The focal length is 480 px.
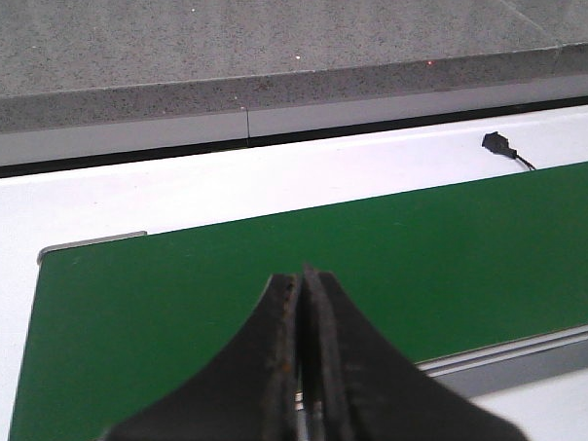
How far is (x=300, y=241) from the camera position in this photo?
37.2 centimetres

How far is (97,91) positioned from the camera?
1.565 ft

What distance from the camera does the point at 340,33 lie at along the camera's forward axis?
0.574m

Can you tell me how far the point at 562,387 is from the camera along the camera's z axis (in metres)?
0.359

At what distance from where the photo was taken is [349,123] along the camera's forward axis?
23.08 inches

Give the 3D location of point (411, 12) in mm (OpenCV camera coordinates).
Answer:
(155, -275, 620)

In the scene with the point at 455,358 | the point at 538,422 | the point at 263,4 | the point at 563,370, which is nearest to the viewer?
the point at 455,358

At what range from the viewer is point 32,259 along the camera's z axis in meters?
0.446

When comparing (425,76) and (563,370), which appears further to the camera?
(425,76)

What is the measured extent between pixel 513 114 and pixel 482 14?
13.8 cm

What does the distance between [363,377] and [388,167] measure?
1.606 feet

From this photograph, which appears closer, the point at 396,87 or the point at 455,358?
the point at 455,358

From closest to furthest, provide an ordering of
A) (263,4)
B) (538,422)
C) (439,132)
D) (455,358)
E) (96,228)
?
1. (455,358)
2. (538,422)
3. (96,228)
4. (439,132)
5. (263,4)

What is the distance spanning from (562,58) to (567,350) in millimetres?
388

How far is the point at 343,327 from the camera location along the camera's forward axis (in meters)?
0.092

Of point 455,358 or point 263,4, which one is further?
point 263,4

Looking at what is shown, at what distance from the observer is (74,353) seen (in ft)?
1.010

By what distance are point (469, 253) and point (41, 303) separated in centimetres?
30.9

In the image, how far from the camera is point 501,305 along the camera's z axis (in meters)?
0.331

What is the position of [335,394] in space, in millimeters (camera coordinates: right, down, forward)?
(6, 27, 75)

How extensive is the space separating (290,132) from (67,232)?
268mm

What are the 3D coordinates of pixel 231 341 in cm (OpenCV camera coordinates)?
(-1.1, 2.2, 8.7)

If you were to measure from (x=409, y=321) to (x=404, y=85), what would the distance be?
1.055 feet
